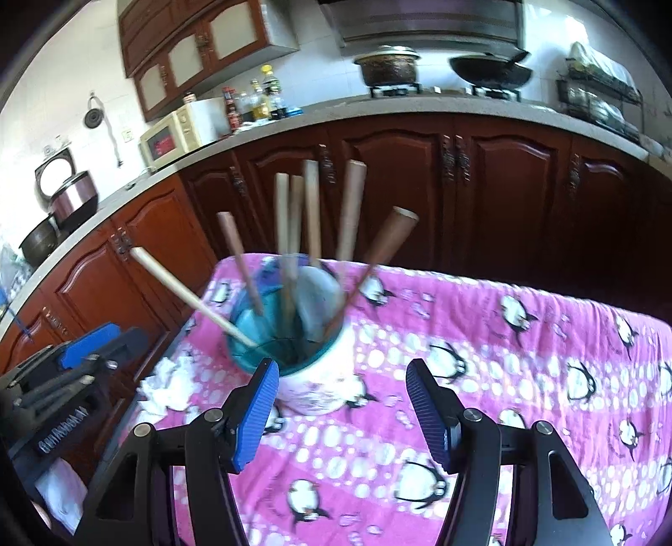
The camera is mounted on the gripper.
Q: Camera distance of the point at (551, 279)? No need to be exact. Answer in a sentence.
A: The depth is 30 inches.
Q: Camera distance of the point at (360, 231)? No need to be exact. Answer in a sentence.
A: The depth is 38 inches.
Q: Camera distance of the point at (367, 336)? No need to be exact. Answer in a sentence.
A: The depth is 13 inches.
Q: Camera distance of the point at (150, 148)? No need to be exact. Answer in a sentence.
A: The depth is 43 inches.
